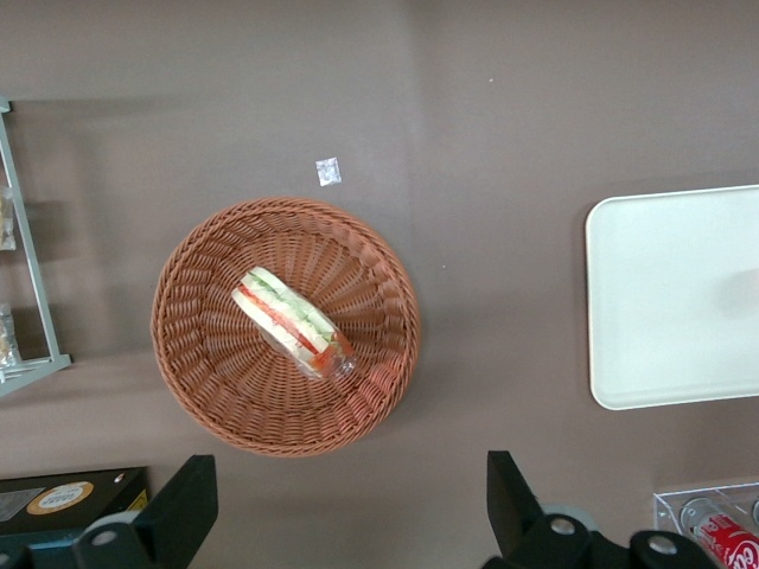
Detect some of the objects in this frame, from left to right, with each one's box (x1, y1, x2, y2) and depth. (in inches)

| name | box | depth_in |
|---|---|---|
| clear plastic package | [0, 187, 17, 250] | 18.5 |
| clear plastic package | [0, 303, 21, 367] | 18.3 |
| black box | [0, 467, 148, 550] | 19.4 |
| light gray rack | [0, 96, 71, 396] | 18.9 |
| brown wicker basket | [152, 198, 420, 456] | 21.8 |
| clear plastic package | [231, 267, 357, 381] | 18.1 |
| small silver square | [315, 158, 342, 187] | 21.2 |
| white tray | [586, 186, 759, 410] | 22.1 |
| red soda can | [681, 498, 759, 569] | 20.6 |

